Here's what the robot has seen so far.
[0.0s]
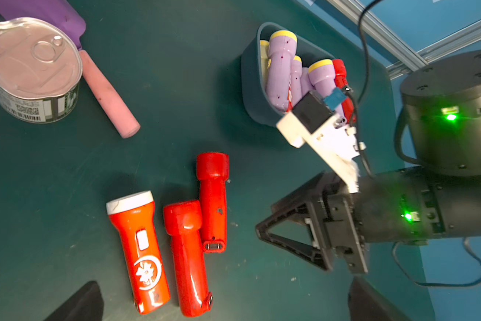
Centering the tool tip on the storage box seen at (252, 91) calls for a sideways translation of 0.04 m right.
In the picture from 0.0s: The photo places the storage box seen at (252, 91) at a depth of 0.39 m.
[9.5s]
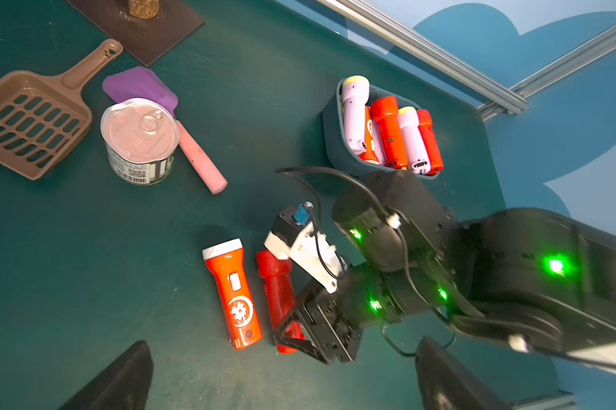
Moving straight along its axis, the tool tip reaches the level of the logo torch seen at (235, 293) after 0.16 m.
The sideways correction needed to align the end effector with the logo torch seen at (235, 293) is 0.06 m left.
